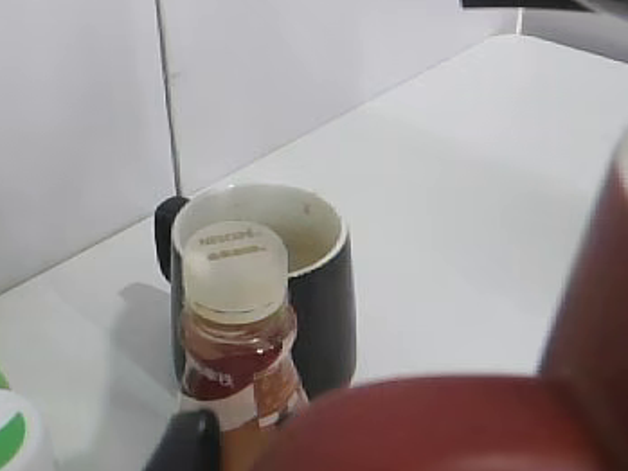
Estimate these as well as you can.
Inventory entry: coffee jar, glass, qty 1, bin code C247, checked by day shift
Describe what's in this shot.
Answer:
A small capped jar with a Nescafe lid stands in front of a dark mug on a white surface by a white wall, with blurry dark red shapes in the foreground and part of a white and green item at the left edge.
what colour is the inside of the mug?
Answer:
white, or off-white
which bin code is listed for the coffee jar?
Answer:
C247
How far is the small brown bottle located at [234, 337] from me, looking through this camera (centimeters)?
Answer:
27.3cm.
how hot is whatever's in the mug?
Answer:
can't tell from a photo
